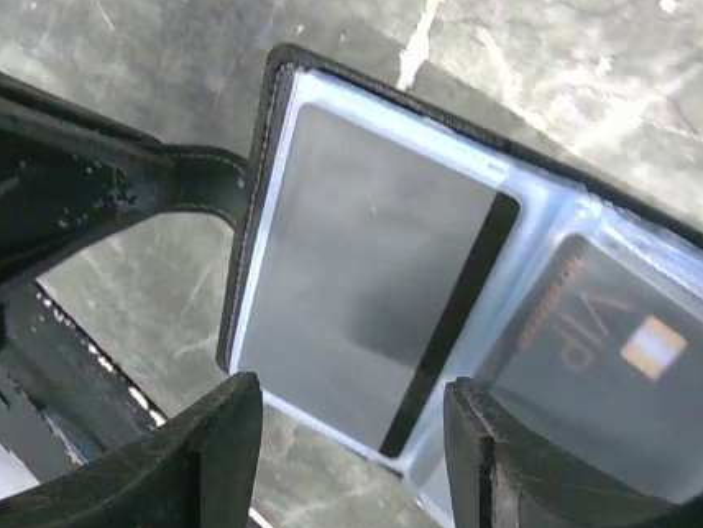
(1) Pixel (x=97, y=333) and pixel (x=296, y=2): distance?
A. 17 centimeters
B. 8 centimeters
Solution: A
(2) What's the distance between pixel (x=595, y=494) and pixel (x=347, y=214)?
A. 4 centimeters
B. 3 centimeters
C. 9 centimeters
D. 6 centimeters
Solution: C
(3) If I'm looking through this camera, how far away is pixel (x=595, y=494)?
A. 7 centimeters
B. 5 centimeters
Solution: A
